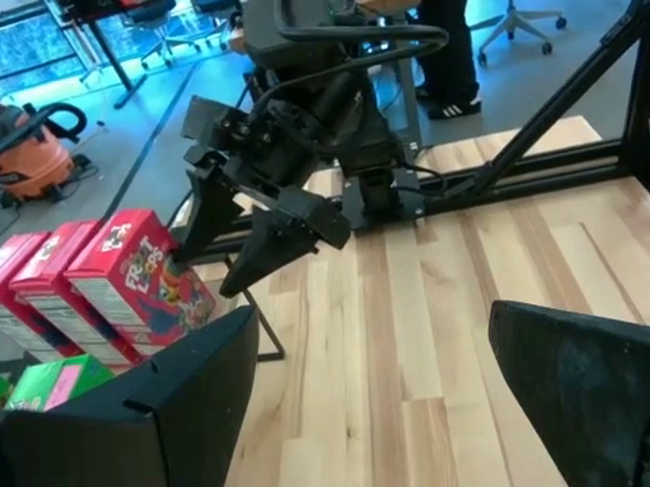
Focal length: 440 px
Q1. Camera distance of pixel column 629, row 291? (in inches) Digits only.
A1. 19.5

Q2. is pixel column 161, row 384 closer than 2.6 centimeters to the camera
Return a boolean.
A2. false

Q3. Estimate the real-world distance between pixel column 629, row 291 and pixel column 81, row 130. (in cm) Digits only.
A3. 393.3

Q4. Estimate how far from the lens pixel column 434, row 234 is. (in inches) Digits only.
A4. 25.6

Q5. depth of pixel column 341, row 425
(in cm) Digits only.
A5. 47.0

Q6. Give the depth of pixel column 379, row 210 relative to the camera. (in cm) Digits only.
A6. 68.3

